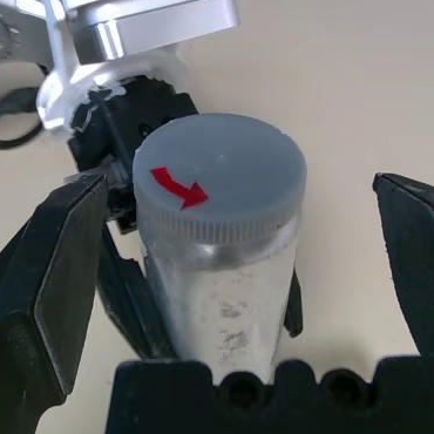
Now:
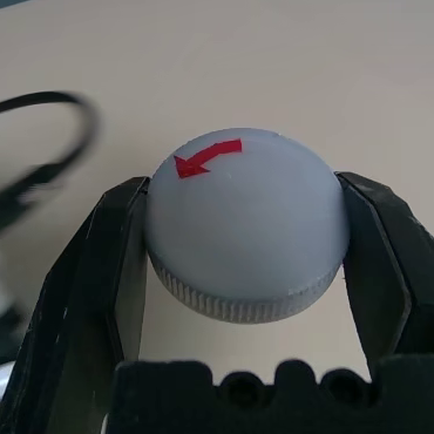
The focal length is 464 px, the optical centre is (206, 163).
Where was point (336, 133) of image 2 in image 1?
out of view
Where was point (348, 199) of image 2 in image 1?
on the gripper
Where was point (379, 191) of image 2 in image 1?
on the gripper
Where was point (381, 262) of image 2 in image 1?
on the gripper
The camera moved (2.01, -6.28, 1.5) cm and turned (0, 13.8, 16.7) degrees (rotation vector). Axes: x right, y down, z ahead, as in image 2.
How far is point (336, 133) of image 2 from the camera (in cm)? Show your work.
Same point in image 1: out of view, so can't triangulate
Estimated depth ≈ 46.2 cm
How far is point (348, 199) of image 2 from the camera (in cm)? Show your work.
Same point in image 1: it moves with the camera, so can't triangulate
Estimated depth ≈ 11.3 cm
